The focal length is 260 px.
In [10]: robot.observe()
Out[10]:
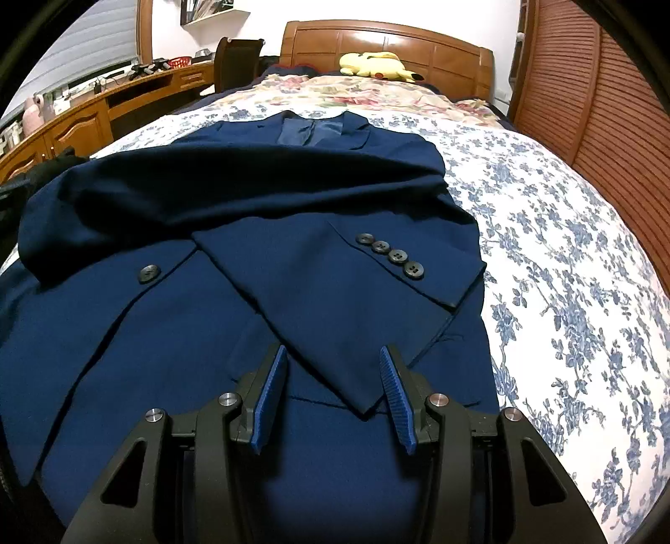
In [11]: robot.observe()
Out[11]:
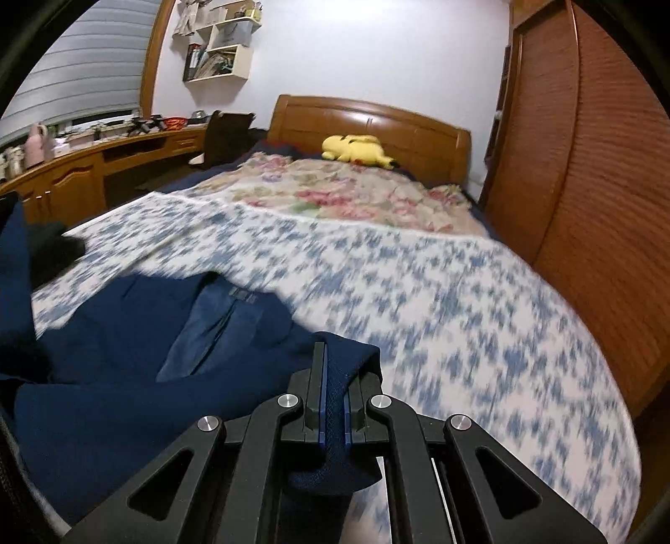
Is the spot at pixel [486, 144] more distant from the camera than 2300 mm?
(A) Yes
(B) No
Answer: (B) No
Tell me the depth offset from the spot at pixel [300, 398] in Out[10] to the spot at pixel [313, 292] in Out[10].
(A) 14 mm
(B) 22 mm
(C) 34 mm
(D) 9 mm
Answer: (C) 34 mm
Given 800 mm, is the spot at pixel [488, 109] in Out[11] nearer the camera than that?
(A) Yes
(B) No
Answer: (B) No
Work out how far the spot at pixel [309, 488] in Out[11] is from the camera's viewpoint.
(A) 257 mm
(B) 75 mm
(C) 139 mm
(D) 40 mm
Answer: (B) 75 mm
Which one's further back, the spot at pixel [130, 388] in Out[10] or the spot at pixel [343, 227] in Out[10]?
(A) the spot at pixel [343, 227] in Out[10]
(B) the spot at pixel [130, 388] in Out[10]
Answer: (A) the spot at pixel [343, 227] in Out[10]
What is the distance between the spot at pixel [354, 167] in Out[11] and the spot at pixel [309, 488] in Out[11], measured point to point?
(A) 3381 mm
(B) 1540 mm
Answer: (B) 1540 mm
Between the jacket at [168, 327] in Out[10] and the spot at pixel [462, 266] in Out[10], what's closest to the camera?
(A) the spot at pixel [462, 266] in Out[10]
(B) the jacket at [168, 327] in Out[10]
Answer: (B) the jacket at [168, 327] in Out[10]
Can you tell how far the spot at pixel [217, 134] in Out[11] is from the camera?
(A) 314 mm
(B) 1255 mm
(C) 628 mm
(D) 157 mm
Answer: (B) 1255 mm
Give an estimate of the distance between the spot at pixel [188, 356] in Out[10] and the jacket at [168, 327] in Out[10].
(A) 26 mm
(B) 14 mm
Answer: (A) 26 mm
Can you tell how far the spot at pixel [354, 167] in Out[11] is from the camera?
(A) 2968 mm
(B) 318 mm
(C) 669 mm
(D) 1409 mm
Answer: (D) 1409 mm
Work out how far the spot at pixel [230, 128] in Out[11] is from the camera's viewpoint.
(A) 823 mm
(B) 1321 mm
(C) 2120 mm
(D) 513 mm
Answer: (B) 1321 mm
